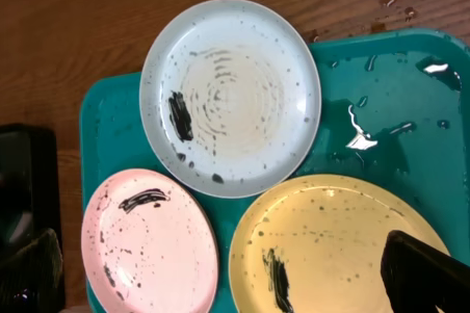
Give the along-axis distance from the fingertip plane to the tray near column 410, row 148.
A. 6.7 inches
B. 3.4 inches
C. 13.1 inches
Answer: A. 6.7 inches
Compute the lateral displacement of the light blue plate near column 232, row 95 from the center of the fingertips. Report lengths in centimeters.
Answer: right by 1.1 centimeters
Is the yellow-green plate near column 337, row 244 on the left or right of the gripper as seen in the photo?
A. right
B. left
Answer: A. right
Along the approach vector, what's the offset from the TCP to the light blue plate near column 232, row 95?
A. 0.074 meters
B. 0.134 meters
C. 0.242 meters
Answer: C. 0.242 meters
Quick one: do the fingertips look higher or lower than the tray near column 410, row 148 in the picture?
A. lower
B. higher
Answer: A. lower
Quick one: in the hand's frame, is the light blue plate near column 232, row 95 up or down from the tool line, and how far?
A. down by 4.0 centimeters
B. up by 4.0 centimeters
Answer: A. down by 4.0 centimeters
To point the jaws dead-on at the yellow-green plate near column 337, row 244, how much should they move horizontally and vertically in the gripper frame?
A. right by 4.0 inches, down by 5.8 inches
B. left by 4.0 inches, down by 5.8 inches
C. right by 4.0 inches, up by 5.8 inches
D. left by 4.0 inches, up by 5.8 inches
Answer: A. right by 4.0 inches, down by 5.8 inches
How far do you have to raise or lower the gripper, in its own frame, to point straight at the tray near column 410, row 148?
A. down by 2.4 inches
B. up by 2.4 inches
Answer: A. down by 2.4 inches
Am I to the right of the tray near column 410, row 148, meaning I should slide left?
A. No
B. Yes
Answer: A. No
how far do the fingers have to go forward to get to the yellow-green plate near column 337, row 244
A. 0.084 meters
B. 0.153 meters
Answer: B. 0.153 meters
